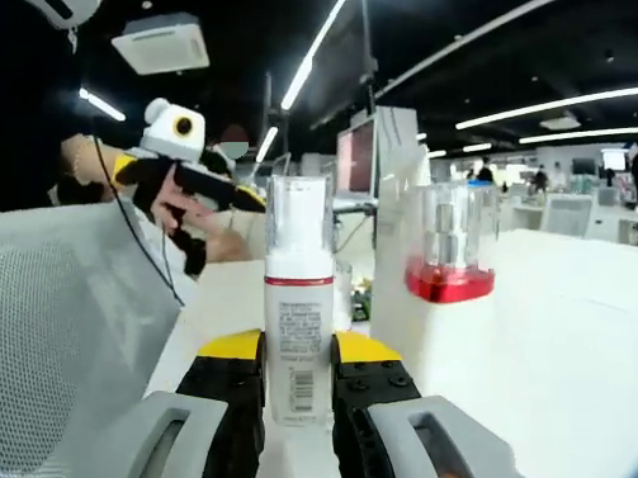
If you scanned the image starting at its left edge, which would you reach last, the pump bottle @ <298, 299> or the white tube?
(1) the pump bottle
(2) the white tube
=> 2
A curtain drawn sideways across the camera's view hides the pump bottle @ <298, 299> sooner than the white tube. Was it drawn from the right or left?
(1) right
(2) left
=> 2
